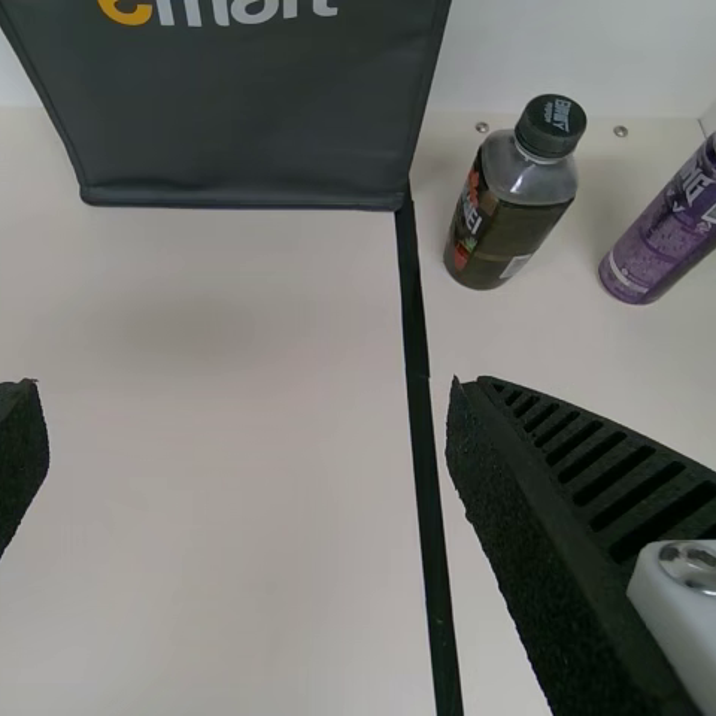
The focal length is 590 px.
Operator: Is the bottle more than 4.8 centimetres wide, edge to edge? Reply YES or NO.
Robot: YES
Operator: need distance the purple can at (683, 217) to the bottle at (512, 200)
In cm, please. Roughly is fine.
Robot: 13 centimetres
